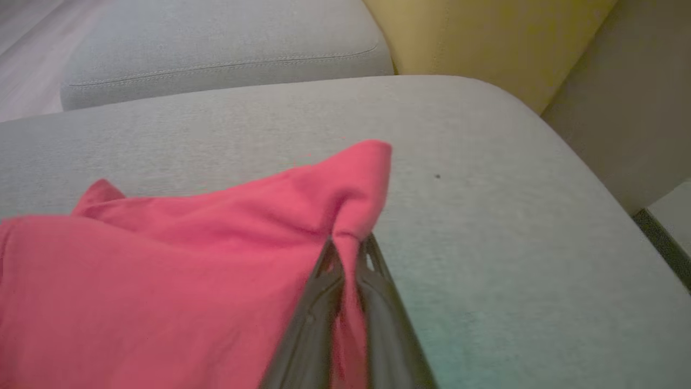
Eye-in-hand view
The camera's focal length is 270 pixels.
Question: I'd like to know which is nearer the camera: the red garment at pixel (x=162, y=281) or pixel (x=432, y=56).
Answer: the red garment at pixel (x=162, y=281)

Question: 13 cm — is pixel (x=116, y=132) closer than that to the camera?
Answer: no

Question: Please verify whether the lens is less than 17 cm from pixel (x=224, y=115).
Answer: no

